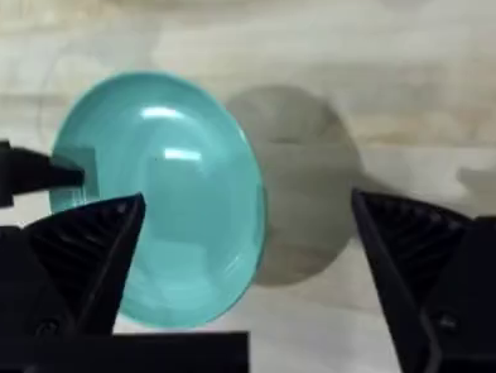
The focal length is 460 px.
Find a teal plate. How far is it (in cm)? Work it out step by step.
Location: (153, 139)
Endpoints: (92, 90), (236, 301)
Size in pixels = sqrt((236 - 92)^2 + (301 - 90)^2) = 255 px
Actual size: about 17.0 cm
Depth = focal length * actual size / size in pixels = 460 * 17.0 / 255 = 30.7 cm
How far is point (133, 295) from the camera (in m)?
0.32
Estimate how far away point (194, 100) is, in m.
0.29
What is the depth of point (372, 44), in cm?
37.6
